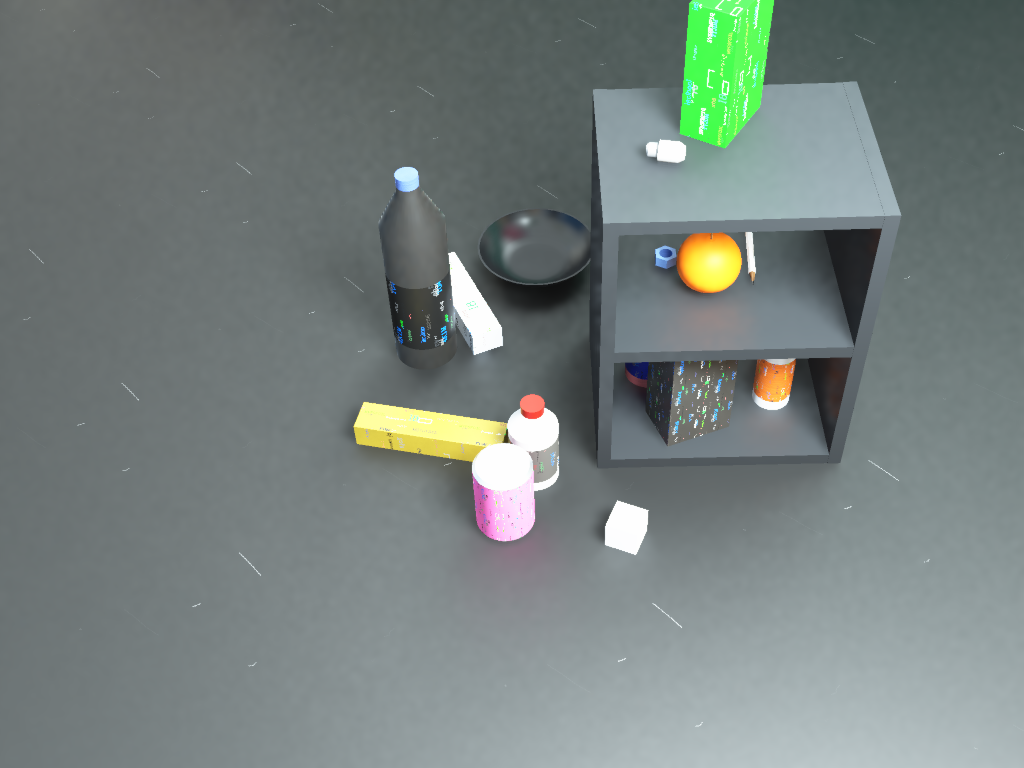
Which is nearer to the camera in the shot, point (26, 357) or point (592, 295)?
point (592, 295)

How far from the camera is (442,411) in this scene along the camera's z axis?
1.721 m

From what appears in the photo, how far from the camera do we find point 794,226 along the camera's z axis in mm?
1344

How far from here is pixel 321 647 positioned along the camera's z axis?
57.97 inches

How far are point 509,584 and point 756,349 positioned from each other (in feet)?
1.347

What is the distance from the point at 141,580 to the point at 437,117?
3.331ft

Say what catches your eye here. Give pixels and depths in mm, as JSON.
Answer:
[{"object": "nut", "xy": [663, 254], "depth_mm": 1595}, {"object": "bowl", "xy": [535, 247], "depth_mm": 1942}]

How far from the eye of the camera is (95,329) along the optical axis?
1.856 m

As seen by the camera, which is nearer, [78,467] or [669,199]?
[669,199]

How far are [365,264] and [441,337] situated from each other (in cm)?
26.1

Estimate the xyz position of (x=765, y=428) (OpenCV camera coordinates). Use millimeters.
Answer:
(336, 59, 1657)

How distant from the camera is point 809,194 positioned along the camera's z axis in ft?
4.469

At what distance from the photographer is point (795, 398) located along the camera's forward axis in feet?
5.550

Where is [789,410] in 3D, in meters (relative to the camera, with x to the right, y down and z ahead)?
(0.372, 0.036, 1.677)

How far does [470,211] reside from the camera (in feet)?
6.608

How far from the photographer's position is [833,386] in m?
1.589

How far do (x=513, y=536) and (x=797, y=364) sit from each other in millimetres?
483

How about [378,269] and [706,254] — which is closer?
[706,254]
